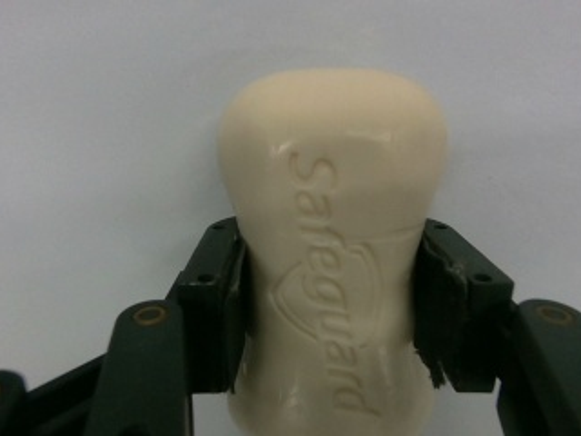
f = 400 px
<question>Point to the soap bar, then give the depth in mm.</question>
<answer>(336, 273), 82 mm</answer>
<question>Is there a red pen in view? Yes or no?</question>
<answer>No.</answer>
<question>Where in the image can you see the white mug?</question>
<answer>No white mug in this image.</answer>
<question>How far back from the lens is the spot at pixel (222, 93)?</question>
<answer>106 mm.</answer>
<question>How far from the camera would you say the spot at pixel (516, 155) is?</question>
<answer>109 mm.</answer>
